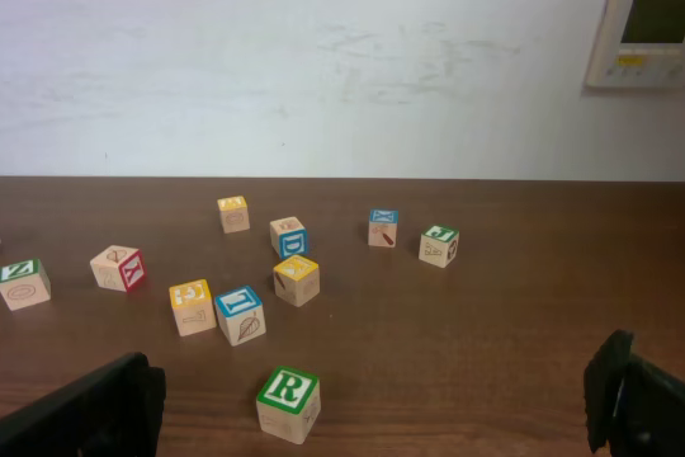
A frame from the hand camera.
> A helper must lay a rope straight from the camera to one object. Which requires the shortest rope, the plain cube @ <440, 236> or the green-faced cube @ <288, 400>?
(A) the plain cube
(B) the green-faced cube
B
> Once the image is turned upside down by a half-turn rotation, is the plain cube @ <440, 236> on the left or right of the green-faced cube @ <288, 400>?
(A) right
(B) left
B
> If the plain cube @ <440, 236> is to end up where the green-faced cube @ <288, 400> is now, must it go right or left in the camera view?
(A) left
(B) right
A
